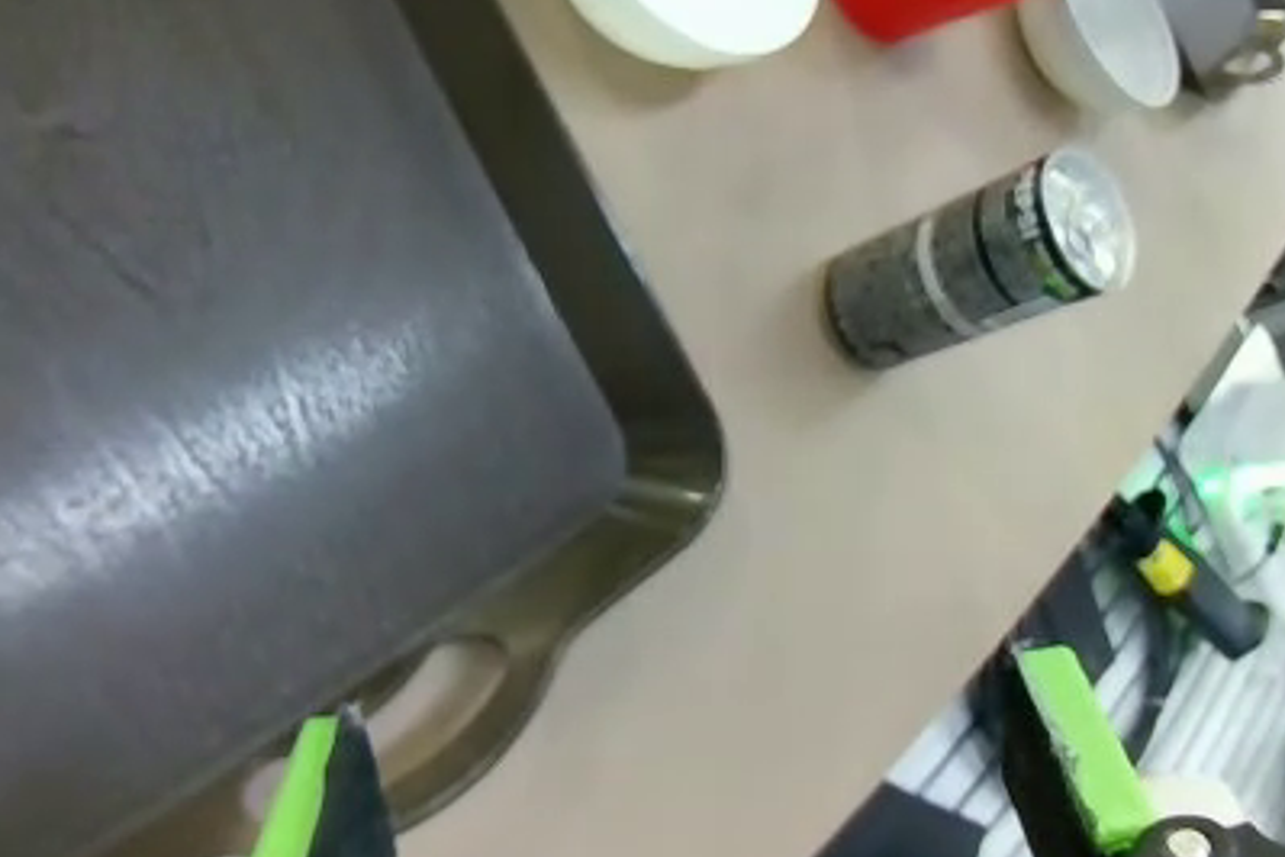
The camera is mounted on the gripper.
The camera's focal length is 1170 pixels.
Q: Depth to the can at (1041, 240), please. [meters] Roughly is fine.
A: 0.37 meters, roughly.
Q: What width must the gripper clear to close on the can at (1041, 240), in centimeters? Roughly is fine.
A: I'd estimate 5 centimeters.
